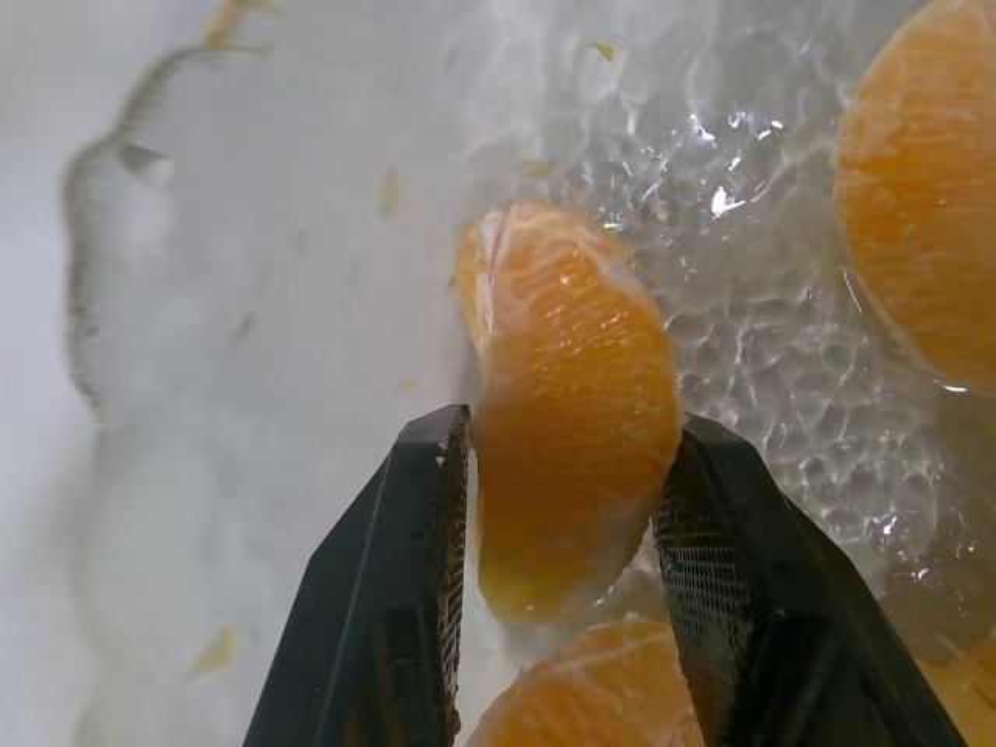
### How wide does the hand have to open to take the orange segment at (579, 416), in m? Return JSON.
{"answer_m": 0.03}

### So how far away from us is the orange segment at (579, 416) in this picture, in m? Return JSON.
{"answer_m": 0.08}

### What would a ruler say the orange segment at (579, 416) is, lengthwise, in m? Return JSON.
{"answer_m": 0.06}

